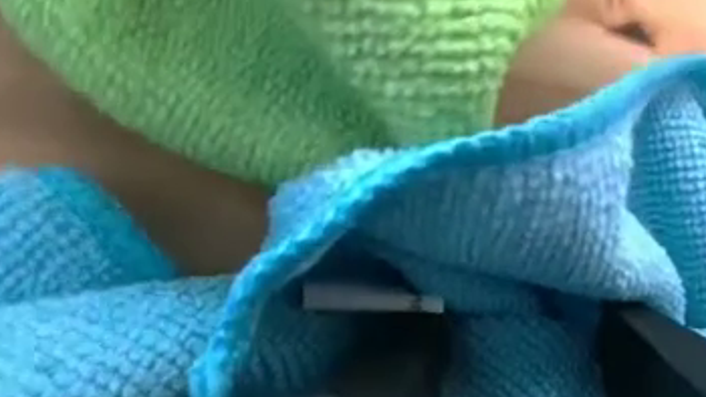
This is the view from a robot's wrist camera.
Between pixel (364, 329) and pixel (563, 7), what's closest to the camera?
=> Should be pixel (364, 329).
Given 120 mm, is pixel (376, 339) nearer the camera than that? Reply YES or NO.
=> YES
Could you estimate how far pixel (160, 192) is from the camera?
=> I'd estimate 105 mm.
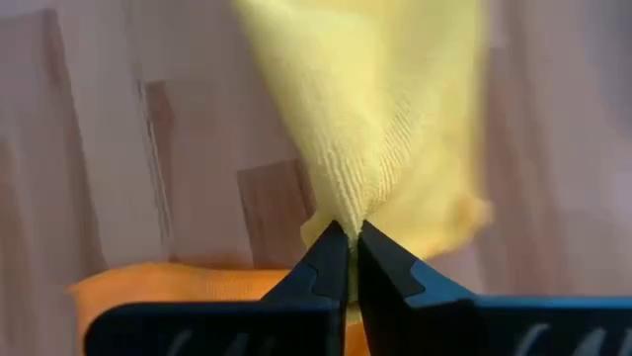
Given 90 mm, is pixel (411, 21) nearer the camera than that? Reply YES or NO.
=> NO
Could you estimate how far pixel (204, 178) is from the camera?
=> I'd estimate 190 mm.
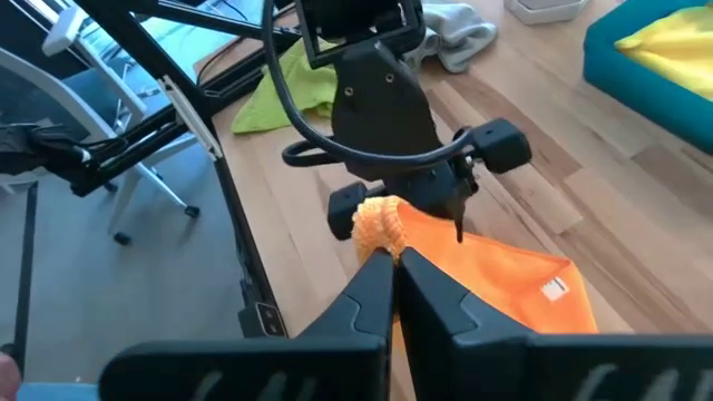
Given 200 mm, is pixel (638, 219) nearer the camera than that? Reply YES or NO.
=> NO
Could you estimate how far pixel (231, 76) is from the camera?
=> I'd estimate 683 mm.
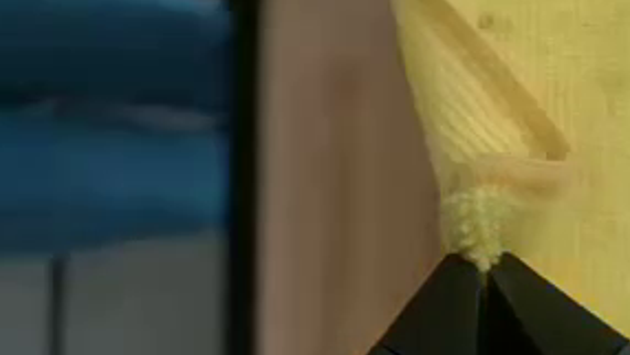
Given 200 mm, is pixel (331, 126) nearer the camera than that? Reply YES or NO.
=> NO
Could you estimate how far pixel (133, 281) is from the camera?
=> I'd estimate 1617 mm.
